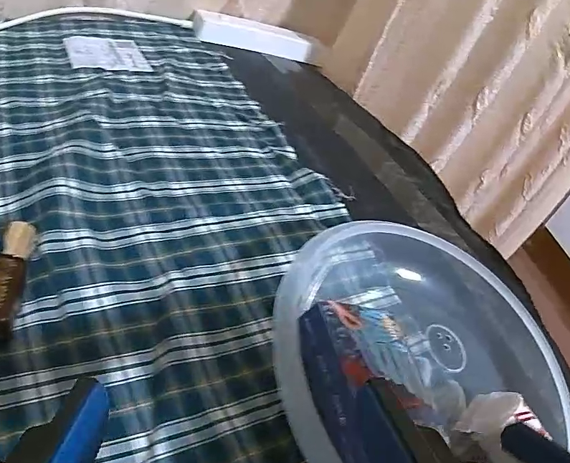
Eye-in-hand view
1. Which is at a greater distance from the camera, point 41,4 or the checked cloth at 165,235?
Options: the checked cloth at 165,235 | point 41,4
point 41,4
2. Would the white power strip at 258,34 be more than 71 cm from the camera in this shot?
Options: Yes | No
No
3. Camera-to-small brown bottle at 0,285 range?
Options: 11 cm | 16 cm | 24 cm
16 cm
4. Give me the depth of point 303,255.
Options: 23 cm | 38 cm
23 cm
5. From where this photo was taken, how far away is point 278,165?
Options: 73 cm | 35 cm
35 cm
